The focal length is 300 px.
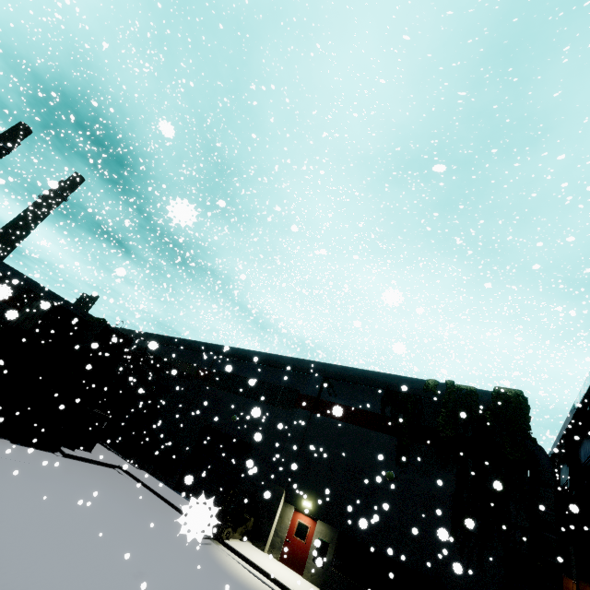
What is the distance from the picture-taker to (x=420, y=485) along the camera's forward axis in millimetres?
14367

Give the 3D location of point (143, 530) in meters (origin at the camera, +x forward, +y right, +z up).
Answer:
(12.56, -6.46, -10.03)

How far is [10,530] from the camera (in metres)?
8.63

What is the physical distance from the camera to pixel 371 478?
1548 centimetres

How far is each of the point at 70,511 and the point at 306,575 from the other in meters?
11.0

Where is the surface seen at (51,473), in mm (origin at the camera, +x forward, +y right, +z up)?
(14500, -11985, -8768)

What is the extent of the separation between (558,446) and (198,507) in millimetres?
40456

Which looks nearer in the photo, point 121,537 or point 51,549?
point 51,549

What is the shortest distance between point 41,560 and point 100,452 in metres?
17.1

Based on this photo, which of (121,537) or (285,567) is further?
(285,567)

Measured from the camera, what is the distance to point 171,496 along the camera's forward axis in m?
18.6

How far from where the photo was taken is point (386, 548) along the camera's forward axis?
13562mm

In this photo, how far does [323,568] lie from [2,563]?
12763 mm

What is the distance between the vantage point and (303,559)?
1478 centimetres

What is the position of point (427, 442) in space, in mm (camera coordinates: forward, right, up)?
(14938, 6699, -7445)

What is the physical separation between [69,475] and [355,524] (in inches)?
586

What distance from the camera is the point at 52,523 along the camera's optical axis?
32.8 feet

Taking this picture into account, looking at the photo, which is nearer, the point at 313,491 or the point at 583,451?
the point at 313,491

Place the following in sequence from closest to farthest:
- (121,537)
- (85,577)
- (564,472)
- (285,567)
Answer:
(85,577), (121,537), (285,567), (564,472)

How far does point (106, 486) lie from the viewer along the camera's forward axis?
16156 mm

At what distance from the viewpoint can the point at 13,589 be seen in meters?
6.57

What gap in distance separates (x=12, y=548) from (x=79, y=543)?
6.95ft

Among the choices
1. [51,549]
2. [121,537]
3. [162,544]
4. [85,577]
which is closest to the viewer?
[85,577]
